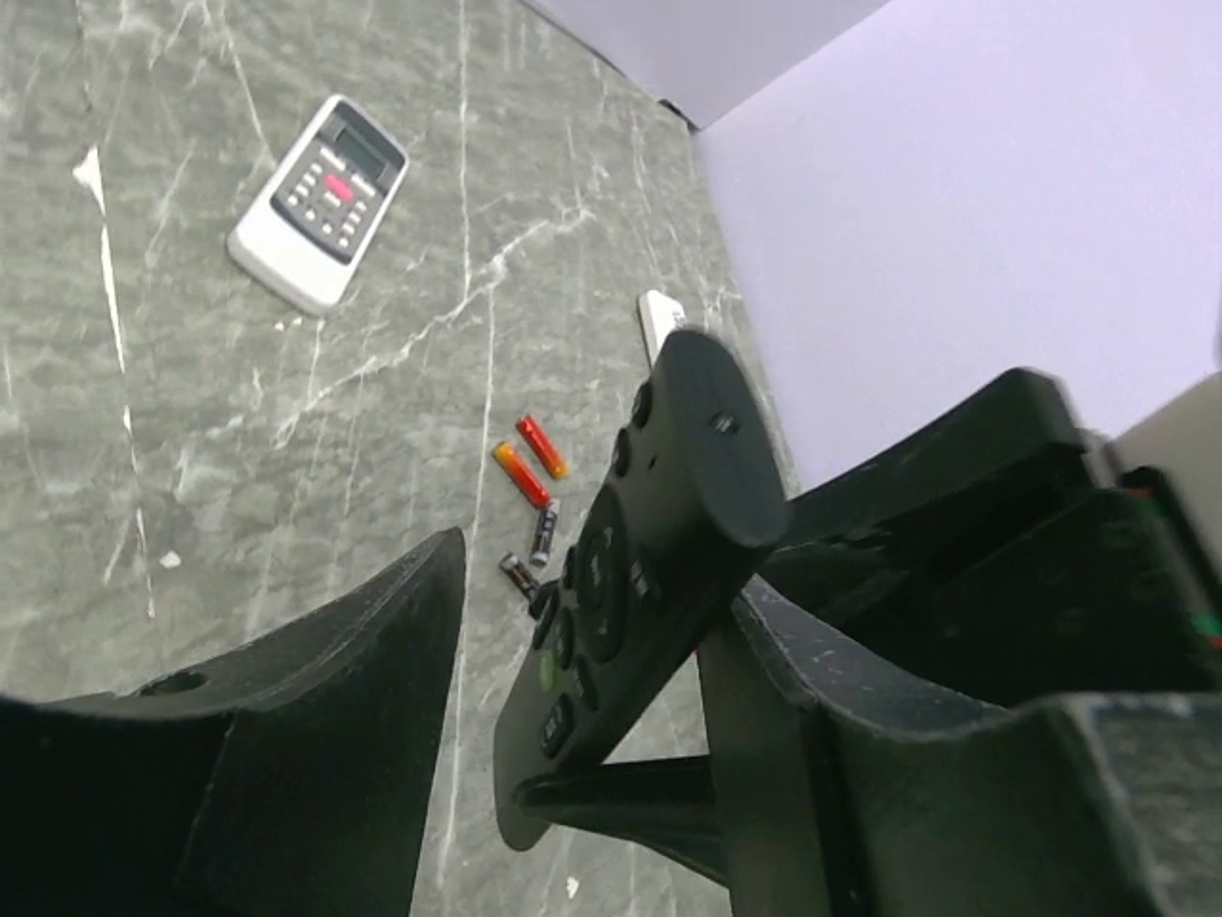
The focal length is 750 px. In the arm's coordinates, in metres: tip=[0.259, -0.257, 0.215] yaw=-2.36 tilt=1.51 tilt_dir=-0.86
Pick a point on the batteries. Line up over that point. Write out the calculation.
Batteries: at (518, 469)
Where the gripper would land: (155, 717)
Offset right in the picture ≈ 0.137 m
Offset up in the picture ≈ 0.167 m
Picture right, in the arm's axes = (cos(yaw), sin(yaw)) = (cos(-2.36), sin(-2.36)) = (-0.710, -0.704)
Picture up, in the arm's axes = (-sin(yaw), cos(yaw)) = (0.704, -0.710)
Move = offset right * picture right + offset up * picture up = 0.137 * (-0.710, -0.704) + 0.167 * (0.704, -0.710) = (0.020, -0.215) m
Goal = tip + move = (0.259, -0.257) + (0.020, -0.215) = (0.279, -0.472) m
Distance to move = sqrt(0.020^2 + (-0.215)^2) = 0.216 m
Lined up already (within 0.02 m)? 0.216 >= 0.02, so no
